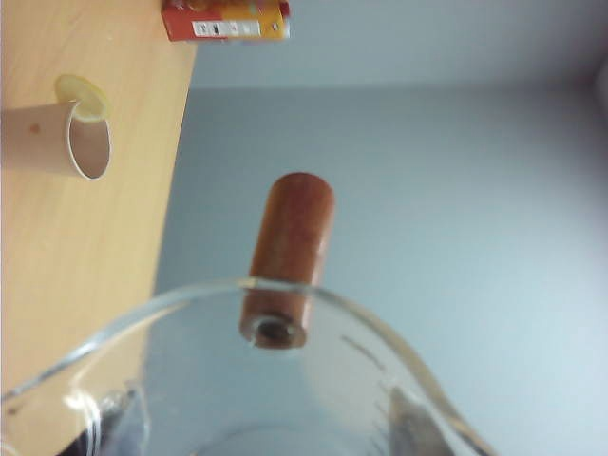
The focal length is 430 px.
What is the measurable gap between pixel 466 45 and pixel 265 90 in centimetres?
108.5

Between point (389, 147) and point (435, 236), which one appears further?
point (389, 147)

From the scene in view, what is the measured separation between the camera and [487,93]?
2301mm

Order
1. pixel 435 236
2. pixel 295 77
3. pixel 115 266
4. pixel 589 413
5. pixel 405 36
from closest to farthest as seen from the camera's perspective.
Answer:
pixel 115 266
pixel 589 413
pixel 435 236
pixel 405 36
pixel 295 77

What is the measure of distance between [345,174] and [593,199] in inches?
43.29

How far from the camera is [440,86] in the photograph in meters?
2.354

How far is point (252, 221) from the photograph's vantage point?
1989mm

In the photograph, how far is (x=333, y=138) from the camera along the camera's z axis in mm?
2246

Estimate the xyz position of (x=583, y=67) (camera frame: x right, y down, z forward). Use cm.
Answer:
(138.0, -79.9, 217.8)

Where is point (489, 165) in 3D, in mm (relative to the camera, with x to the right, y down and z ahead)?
(858, -290, 2064)

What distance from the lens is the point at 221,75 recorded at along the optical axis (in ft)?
8.042

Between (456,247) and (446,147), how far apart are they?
0.559 m

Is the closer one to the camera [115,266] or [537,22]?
[115,266]

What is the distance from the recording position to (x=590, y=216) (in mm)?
1866

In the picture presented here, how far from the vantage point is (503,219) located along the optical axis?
1.906m

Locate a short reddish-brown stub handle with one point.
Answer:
(290, 256)

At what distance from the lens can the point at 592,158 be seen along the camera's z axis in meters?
2.020

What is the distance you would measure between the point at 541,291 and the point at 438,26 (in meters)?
1.299
